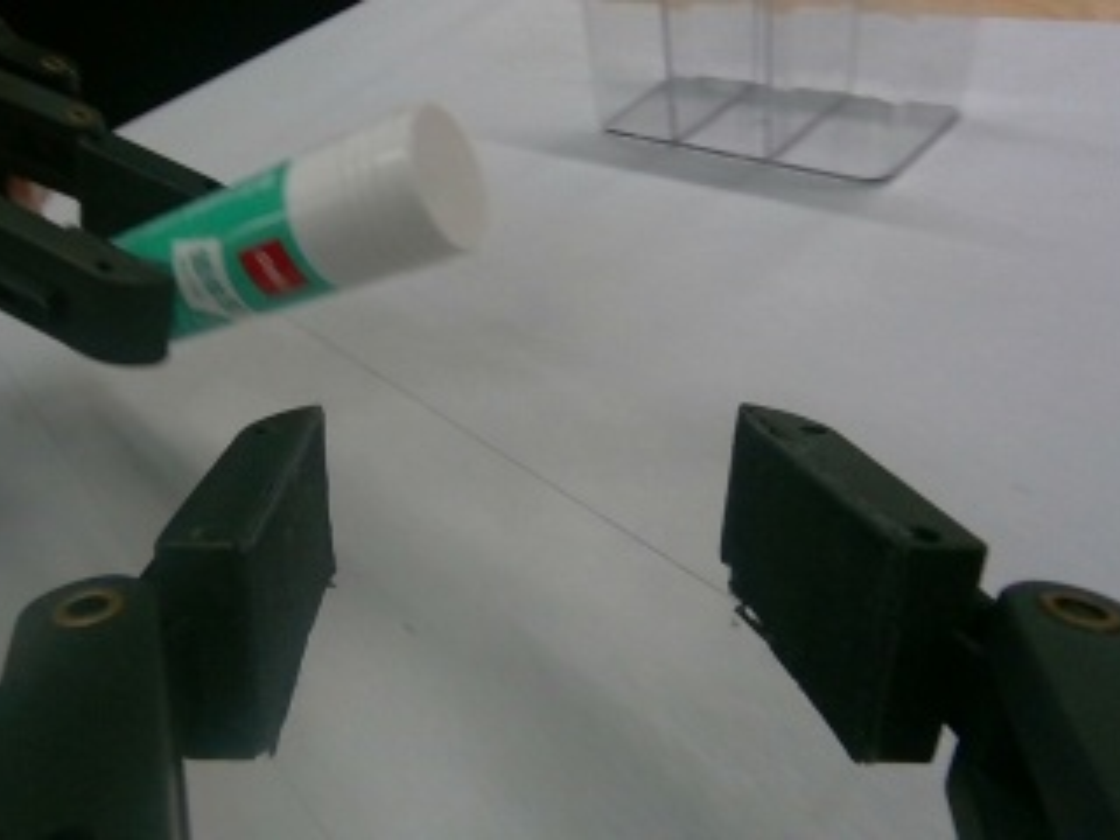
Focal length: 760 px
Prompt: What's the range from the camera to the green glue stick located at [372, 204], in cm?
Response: That's 12.9 cm.

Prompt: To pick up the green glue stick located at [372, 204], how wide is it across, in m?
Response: My estimate is 0.023 m.

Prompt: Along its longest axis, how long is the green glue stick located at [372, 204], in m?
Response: Roughly 0.061 m.

